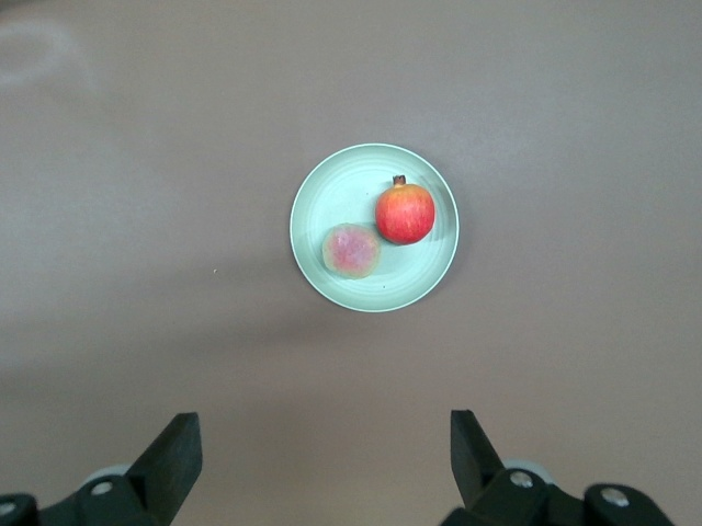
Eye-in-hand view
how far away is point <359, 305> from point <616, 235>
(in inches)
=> 14.1 inches.
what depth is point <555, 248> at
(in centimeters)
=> 57.3 centimeters.
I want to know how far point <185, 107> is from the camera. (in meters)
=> 0.585 meters.
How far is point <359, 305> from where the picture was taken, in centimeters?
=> 59.0 centimeters.
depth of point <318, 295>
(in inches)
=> 23.9 inches.
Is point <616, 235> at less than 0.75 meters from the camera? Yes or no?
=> Yes.
